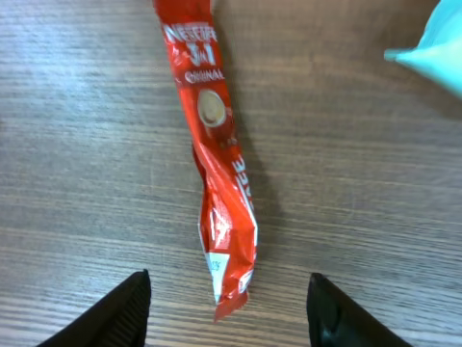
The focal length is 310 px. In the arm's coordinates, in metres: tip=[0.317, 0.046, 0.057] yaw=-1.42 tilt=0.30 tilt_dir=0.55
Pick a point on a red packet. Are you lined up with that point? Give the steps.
Red packet: pixel (227, 223)
Spot straight below the gripper: (237, 246)
Gap right in the picture ≈ -0.004 m
Gap up in the picture ≈ 0.010 m
Picture right, in the arm's axes = (cos(yaw), sin(yaw)) = (cos(-1.42), sin(-1.42)) = (0.150, -0.989)
Picture up, in the arm's axes = (-sin(yaw), cos(yaw)) = (0.989, 0.150)
Move = gap right * picture right + gap up * picture up = -0.004 * (0.150, -0.989) + 0.010 * (0.989, 0.150) = (0.009, 0.005) m
Target = tip + move = (0.317, 0.046) + (0.009, 0.005) = (0.326, 0.051) m
Distance to move = sqrt(0.009^2 + 0.005^2) = 0.010 m
Lined up (within 0.02 m)? 0.010 < 0.02, so yes
